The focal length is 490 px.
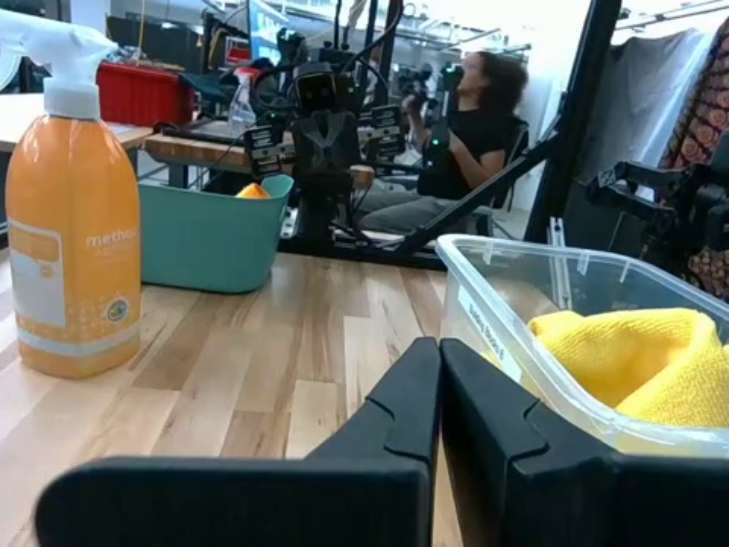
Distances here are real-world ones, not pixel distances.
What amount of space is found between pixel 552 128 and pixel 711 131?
6.523ft

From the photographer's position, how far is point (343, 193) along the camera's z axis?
0.755 m

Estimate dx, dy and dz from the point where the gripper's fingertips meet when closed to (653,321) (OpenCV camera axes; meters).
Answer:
(0.141, 0.006, 0.150)

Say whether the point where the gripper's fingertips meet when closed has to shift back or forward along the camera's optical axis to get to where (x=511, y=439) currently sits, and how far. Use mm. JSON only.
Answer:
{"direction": "back", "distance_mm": 46}

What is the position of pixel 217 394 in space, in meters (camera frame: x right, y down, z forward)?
(-0.120, 0.099, 0.413)

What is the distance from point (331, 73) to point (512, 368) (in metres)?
0.448

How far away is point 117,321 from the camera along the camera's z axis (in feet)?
1.377

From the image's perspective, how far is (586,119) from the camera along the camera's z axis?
2.380 feet

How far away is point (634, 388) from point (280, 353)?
322mm

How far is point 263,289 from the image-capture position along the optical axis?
0.632 meters

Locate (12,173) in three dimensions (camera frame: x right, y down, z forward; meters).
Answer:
(-0.247, -0.070, 0.361)

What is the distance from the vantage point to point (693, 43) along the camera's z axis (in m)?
2.432

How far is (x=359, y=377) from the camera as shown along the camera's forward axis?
1.528ft

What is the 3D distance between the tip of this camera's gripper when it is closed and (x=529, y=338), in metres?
0.133

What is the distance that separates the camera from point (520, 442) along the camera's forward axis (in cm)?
6.2

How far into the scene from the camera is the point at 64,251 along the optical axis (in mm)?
370

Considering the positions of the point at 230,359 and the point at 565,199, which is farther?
the point at 565,199

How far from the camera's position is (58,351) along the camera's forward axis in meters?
0.396

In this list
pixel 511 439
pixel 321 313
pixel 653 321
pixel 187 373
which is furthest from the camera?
pixel 321 313

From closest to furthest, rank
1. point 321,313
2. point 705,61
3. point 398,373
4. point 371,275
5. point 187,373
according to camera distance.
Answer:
point 398,373, point 187,373, point 321,313, point 371,275, point 705,61

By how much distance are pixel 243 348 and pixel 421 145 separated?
69.16 inches

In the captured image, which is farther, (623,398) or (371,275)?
(371,275)

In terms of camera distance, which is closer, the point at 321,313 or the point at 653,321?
the point at 653,321

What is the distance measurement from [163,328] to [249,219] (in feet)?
0.479

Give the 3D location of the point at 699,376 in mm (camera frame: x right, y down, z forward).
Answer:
(171, 52, 237)

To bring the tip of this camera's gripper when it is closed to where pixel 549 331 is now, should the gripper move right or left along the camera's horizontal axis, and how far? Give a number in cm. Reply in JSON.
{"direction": "right", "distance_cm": 9.6}

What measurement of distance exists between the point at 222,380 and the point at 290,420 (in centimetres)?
7.9
